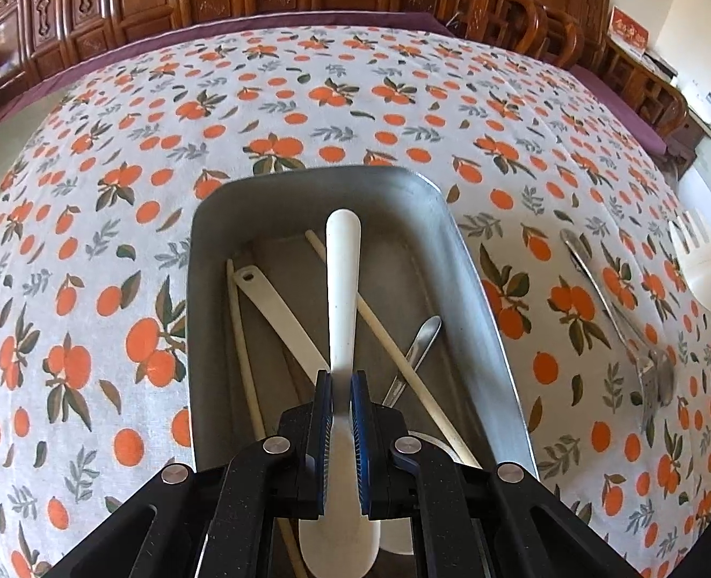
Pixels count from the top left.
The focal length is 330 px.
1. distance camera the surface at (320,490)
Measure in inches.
Looks like 2.6 in.
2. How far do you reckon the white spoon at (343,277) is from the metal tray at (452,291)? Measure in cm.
It's about 6.1 cm.
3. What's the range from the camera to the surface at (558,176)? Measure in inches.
Estimated at 10.9 in.
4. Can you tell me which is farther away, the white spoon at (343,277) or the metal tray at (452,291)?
The metal tray.
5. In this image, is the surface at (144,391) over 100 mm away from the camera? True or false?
true
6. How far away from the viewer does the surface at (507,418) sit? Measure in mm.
Roughly 120 mm from the viewpoint.
